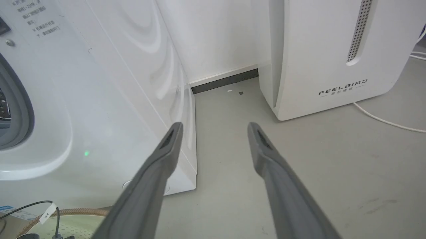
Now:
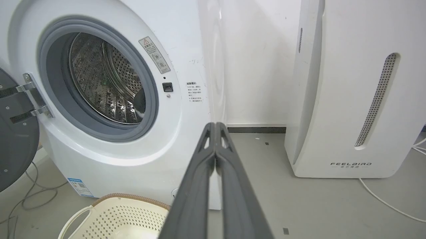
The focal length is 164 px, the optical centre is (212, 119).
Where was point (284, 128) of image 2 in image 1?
[256, 70]
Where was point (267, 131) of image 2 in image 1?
[238, 80]
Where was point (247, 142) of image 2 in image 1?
[217, 98]
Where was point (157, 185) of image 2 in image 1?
[98, 187]
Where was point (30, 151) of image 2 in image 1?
out of view
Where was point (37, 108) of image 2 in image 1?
out of view
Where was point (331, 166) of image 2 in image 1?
[320, 96]
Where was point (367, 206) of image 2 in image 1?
[369, 132]
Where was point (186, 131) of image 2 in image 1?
[76, 100]
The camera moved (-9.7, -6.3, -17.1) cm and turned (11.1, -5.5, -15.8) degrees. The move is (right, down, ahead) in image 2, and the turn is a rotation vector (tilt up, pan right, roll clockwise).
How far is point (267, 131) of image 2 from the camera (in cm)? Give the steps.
Match in image 1: (238, 80)
Lens distortion: small
Without the rotation = (238, 80) rotated by (-11.1, 5.5, 15.8) degrees = (259, 122)
Disparity in y = 122 - 131 = -9 px, too small to triangulate
Estimated depth ≈ 99.4 cm
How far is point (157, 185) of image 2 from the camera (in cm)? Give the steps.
Match in image 1: (98, 187)
Lens distortion: small
Without the rotation = (98, 187) rotated by (-11.1, 5.5, 15.8) degrees = (93, 188)
Disparity in x = 93 - 157 = -64 px
Pixels from centre = 93 - 212 = -119 px
Depth = (focal length * move right - pixels from centre * move ahead) / disparity = (164 * (-9.7) - (-119) * (-17.1)) / (-64) = (-1590.8 - 2034.9) / (-64) = -3625.7 / (-64) = 56.7 cm
